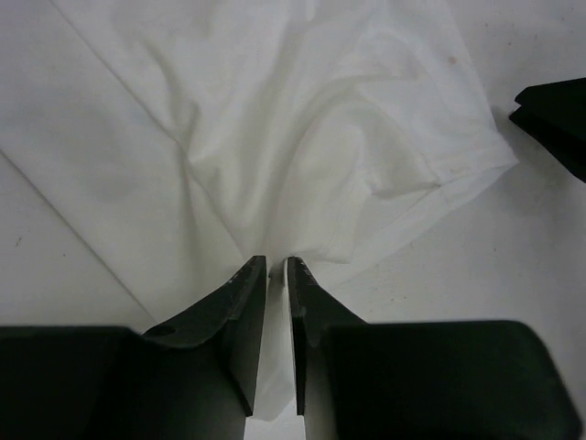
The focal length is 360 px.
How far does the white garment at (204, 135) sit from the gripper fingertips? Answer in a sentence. The gap is 0.088 m.
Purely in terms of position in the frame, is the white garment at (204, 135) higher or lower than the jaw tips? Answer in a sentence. In the frame, the white garment at (204, 135) appears higher than the jaw tips.
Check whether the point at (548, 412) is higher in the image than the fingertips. No.
